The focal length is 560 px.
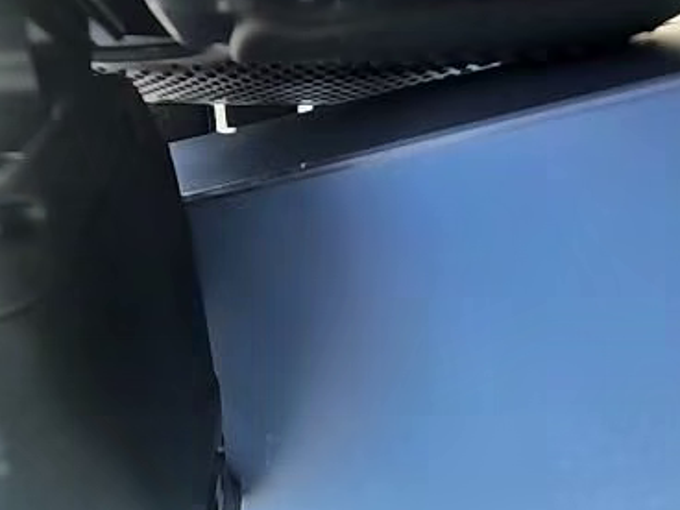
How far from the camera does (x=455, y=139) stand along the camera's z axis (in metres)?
0.062

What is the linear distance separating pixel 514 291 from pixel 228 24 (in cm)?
4.5

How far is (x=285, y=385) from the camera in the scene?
8.4 cm

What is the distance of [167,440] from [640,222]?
0.058 metres

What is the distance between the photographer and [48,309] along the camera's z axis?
46 millimetres

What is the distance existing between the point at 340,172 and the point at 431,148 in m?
0.011

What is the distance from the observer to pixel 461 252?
0.225 ft

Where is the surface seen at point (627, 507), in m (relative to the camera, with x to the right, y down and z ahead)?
(0.044, 0.039, 0.086)

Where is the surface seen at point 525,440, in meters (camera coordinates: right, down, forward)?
(0.027, 0.028, 0.083)

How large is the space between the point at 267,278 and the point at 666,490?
67mm

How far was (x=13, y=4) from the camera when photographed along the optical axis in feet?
0.151

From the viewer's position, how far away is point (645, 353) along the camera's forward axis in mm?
73

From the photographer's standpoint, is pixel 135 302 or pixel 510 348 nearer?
pixel 135 302

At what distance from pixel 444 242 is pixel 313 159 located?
1.9cm

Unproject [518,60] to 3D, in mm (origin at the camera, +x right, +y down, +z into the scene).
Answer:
(22, -24, 70)

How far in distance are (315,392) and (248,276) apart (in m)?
0.022

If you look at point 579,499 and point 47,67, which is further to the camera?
point 579,499

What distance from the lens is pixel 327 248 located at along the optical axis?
7.1 cm

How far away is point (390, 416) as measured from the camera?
8.4cm

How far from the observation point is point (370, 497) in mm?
94

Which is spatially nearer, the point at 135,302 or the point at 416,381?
the point at 135,302
